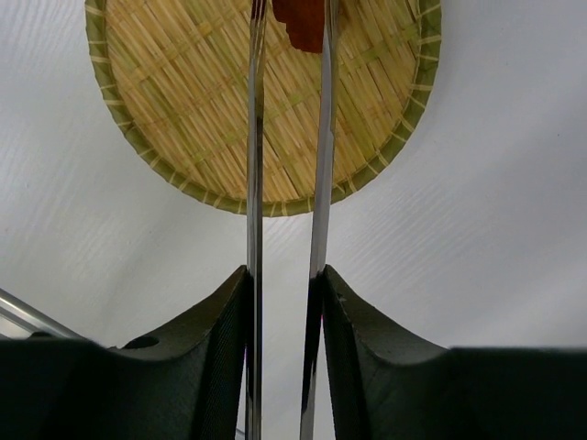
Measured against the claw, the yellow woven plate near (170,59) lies left.
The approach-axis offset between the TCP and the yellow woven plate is 111 millimetres.
